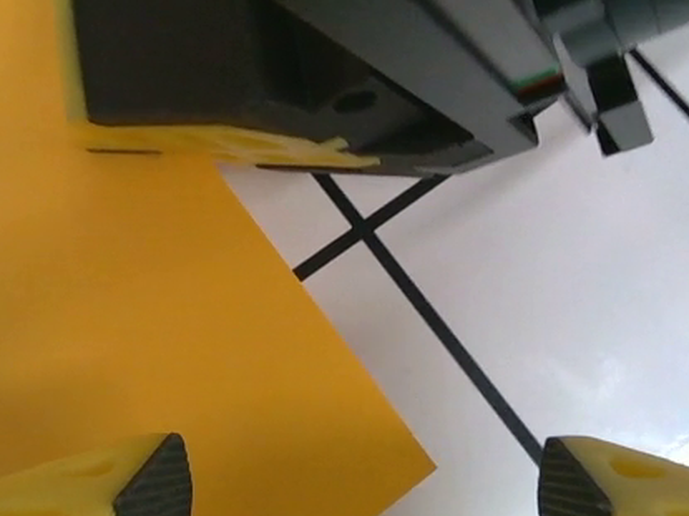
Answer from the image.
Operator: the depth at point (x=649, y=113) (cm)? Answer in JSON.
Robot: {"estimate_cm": 18.7}
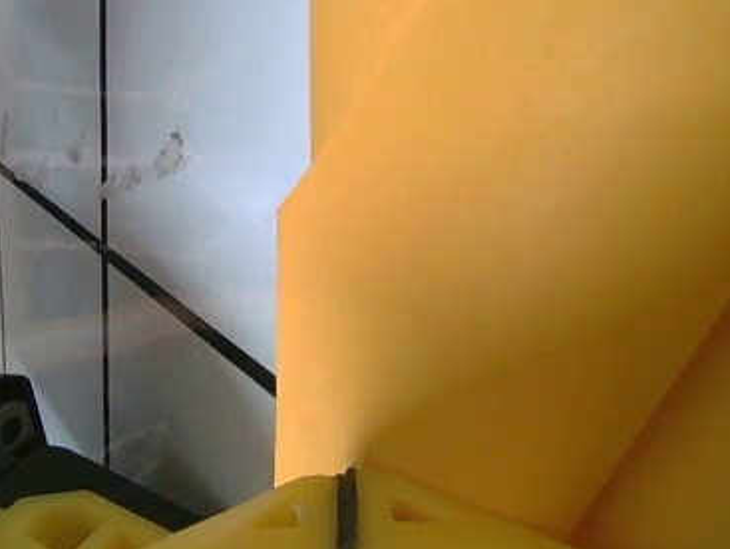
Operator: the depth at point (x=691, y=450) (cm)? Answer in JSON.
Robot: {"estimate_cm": 6.7}
